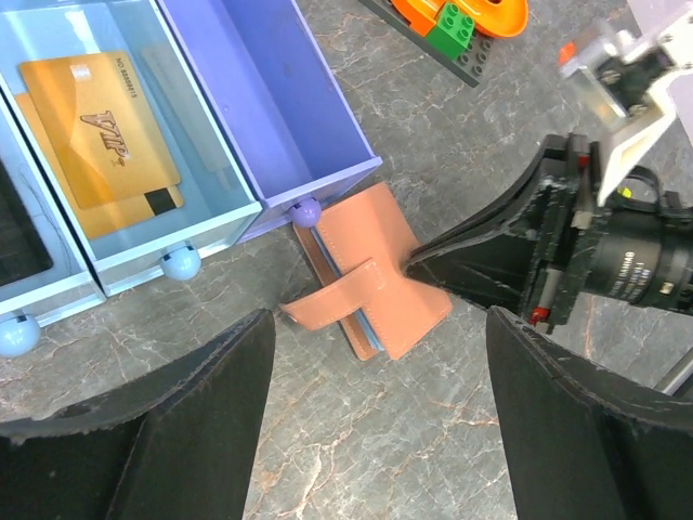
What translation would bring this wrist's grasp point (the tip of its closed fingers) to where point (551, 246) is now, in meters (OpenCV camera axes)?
(0.092, -0.026, 0.078)

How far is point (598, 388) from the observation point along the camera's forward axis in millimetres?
80

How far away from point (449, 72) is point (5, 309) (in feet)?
1.180

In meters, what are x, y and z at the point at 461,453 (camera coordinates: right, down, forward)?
(0.083, 0.138, 0.328)

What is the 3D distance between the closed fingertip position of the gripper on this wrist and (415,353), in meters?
0.191

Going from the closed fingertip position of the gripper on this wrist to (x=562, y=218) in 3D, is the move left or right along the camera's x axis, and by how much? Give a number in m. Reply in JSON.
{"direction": "right", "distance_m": 0.093}

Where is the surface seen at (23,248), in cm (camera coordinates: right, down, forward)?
(-16.0, -0.6, 24.5)

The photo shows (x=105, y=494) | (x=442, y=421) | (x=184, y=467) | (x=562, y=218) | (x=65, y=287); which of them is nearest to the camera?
(x=105, y=494)

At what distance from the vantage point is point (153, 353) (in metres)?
0.264

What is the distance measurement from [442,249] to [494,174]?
0.155 meters

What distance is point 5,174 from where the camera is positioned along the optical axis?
24.9cm

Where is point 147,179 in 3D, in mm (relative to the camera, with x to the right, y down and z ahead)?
(-112, -46, 275)

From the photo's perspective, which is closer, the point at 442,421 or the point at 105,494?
the point at 105,494

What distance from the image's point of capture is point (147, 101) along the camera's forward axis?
0.942 feet

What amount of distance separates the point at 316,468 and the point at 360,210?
163mm

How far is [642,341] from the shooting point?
0.436 metres

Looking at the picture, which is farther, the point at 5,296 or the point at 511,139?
the point at 511,139

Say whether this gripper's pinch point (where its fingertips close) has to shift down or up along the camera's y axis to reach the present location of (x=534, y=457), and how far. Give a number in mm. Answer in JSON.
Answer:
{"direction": "down", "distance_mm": 24}

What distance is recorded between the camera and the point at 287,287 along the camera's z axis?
0.993 ft

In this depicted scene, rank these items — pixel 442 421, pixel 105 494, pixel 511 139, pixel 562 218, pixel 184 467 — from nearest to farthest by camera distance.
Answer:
pixel 105 494
pixel 184 467
pixel 562 218
pixel 442 421
pixel 511 139

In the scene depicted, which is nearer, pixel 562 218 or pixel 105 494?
pixel 105 494

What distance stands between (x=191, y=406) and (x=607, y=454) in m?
0.070

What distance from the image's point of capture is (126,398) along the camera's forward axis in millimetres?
84

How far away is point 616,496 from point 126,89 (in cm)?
30.4

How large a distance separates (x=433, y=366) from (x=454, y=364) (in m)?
0.018

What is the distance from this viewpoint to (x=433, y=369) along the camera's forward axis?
0.333 m

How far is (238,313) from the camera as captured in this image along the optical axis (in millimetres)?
287
